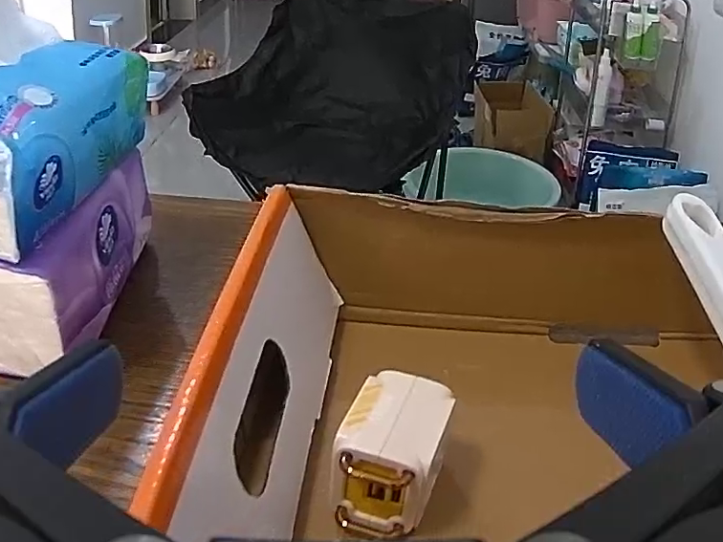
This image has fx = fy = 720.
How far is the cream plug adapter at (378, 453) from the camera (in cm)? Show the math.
Actual size: about 3.6 cm
Edges: (332, 443), (440, 468)
Size in the image = sqrt((440 - 332)^2 + (468 - 443)^2) = 111 px
Depth = focal length * actual size / size in the image = 720 * 3.6 / 111 = 23.4 cm
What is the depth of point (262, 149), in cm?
145.5
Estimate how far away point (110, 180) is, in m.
0.345
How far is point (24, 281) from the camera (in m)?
0.267
